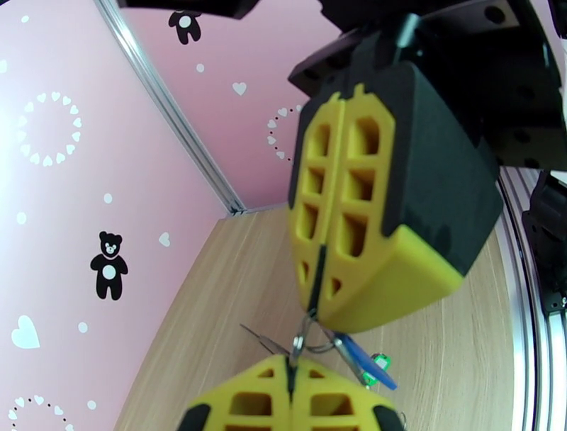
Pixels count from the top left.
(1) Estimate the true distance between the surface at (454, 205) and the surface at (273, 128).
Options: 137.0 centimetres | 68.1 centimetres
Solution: 68.1 centimetres
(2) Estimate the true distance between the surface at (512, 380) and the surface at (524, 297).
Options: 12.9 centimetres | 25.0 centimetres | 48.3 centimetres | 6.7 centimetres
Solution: 12.9 centimetres
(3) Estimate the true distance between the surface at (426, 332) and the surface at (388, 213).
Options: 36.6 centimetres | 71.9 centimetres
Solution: 36.6 centimetres
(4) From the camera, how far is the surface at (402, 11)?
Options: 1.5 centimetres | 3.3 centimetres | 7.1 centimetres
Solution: 7.1 centimetres
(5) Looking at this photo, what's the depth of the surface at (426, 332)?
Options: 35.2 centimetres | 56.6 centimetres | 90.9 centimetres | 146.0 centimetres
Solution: 35.2 centimetres
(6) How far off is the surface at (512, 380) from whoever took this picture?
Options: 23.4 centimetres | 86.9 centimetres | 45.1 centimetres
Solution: 23.4 centimetres
